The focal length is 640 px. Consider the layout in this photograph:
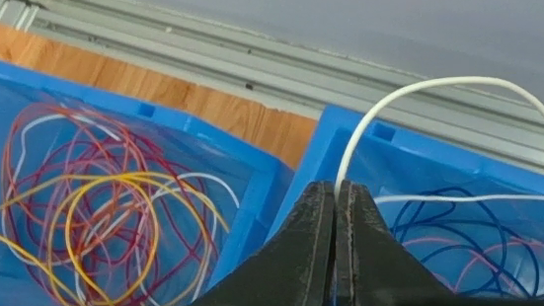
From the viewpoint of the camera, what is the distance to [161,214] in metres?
0.48

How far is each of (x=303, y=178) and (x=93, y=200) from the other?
0.23m

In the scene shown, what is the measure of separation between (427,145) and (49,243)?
305mm

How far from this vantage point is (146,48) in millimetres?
569

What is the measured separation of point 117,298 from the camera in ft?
1.56

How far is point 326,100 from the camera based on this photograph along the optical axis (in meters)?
0.50

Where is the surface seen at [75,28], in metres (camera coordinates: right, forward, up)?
(-0.181, 0.608, 0.117)

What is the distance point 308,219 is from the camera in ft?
0.39

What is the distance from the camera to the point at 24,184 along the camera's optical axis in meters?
0.53

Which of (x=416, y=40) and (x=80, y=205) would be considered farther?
(x=80, y=205)

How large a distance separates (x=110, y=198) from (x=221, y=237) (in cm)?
9.9

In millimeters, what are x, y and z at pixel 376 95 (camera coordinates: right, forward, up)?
(84, 498, 46)

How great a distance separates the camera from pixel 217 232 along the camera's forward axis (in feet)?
1.52

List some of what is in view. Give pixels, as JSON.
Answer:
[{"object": "white cable", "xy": [482, 81]}, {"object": "cables", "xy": [100, 206]}]

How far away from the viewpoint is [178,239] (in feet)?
1.56

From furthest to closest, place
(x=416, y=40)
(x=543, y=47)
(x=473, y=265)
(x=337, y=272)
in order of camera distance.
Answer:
(x=416, y=40)
(x=473, y=265)
(x=543, y=47)
(x=337, y=272)

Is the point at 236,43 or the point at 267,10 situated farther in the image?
the point at 236,43

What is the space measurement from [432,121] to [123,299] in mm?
258
